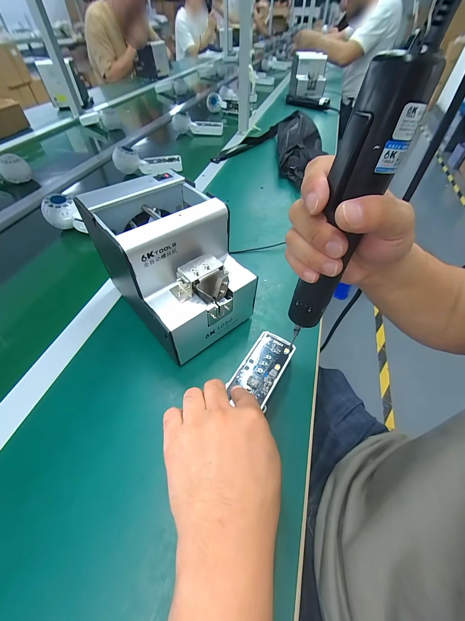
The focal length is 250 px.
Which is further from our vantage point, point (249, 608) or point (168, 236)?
point (168, 236)

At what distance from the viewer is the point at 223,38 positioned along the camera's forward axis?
191.1 cm

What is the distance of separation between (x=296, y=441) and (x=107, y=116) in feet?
3.629

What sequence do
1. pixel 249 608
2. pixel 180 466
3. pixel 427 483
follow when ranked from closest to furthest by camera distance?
pixel 249 608 < pixel 180 466 < pixel 427 483

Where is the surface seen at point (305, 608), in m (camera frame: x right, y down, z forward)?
(0.082, 0.338, 0.281)

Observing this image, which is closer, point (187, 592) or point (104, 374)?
point (187, 592)

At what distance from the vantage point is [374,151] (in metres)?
0.147

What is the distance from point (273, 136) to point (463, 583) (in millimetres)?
982

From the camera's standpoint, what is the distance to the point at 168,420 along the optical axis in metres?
0.202

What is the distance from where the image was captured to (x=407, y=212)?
164 mm

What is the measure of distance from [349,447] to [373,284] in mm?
293

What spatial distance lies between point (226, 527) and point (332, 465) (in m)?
0.308

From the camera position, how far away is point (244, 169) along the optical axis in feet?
2.159

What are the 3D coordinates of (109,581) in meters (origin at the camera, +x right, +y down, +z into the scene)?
(-0.096, 0.211, 0.193)

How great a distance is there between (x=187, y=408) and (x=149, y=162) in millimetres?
679

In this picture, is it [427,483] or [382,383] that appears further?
[382,383]

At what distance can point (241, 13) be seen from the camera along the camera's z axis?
0.851m

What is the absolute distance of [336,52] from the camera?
4.661 ft

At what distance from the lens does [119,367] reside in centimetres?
29.6

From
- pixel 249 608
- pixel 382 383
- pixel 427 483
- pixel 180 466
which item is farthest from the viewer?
pixel 382 383

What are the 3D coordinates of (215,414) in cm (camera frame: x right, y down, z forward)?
(-1.3, 7.9, 18.8)

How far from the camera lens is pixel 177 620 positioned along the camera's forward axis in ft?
0.410

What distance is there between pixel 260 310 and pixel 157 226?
0.189m
